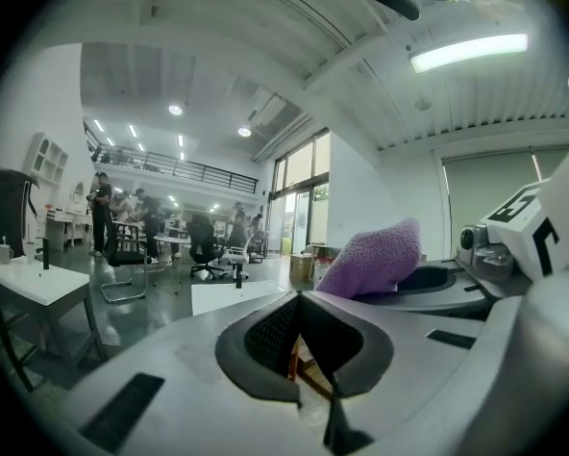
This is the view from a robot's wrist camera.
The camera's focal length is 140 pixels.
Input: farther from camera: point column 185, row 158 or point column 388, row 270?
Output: point column 185, row 158
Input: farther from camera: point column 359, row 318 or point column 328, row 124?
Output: point column 328, row 124
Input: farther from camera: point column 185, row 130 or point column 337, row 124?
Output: point column 185, row 130
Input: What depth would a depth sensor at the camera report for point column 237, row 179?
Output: 620 cm
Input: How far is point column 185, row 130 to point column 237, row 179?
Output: 304 cm
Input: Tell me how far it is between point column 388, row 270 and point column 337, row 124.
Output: 208 cm
